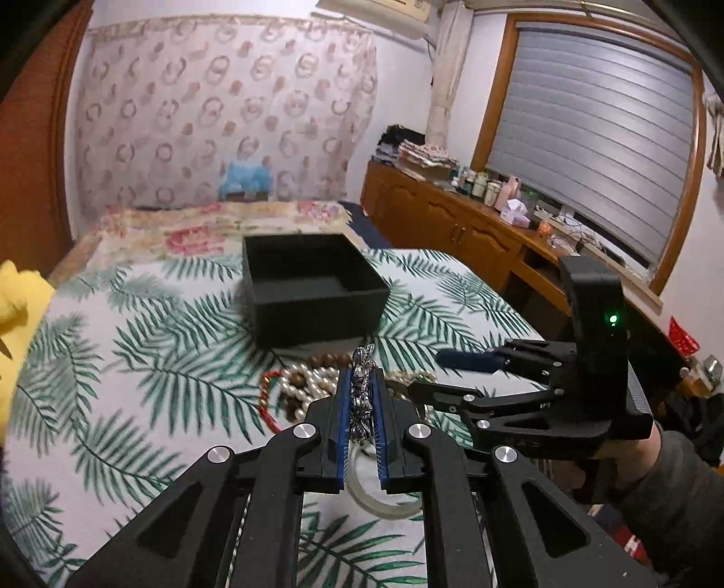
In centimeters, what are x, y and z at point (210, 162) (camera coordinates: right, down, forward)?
(-107.5, -103.5, 157.1)

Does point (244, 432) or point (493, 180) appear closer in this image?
point (244, 432)

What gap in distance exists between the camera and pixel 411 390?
0.20 meters

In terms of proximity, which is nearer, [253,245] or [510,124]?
[253,245]

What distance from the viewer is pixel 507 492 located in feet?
0.16

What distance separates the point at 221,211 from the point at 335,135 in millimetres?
1183

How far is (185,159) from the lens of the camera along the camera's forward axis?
145.2 centimetres

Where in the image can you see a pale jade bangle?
(380, 498)

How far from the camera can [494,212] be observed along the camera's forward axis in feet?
4.61

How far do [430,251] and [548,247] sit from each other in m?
1.01

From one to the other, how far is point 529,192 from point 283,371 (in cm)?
168.1

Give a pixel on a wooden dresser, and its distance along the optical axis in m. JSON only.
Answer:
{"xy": [453, 222], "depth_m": 1.487}

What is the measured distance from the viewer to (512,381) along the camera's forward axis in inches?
11.14

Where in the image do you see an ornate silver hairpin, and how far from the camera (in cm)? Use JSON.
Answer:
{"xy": [363, 398], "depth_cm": 11.0}

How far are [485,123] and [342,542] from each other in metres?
2.20

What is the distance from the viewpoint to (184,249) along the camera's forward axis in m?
0.87

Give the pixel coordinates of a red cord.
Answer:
(264, 414)

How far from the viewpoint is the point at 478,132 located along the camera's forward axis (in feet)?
5.30

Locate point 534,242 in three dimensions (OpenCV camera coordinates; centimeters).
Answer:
(80.7, -30.8, 109.6)

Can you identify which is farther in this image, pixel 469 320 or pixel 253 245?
pixel 469 320

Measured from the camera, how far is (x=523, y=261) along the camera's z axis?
115.8cm
